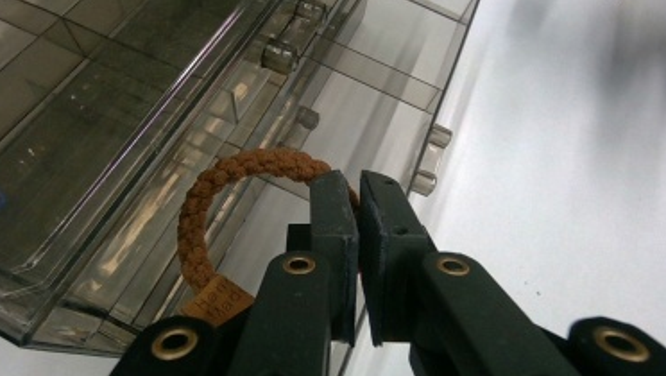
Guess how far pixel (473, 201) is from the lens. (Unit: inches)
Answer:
Pixel (473, 201) sits about 8.6 in away.
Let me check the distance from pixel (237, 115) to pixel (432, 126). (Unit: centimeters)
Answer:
Estimated: 7.9 cm.
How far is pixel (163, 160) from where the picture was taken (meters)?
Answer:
Pixel (163, 160) sits about 0.098 m away.
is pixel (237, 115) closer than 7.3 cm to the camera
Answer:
No.
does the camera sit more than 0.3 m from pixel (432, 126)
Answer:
No.
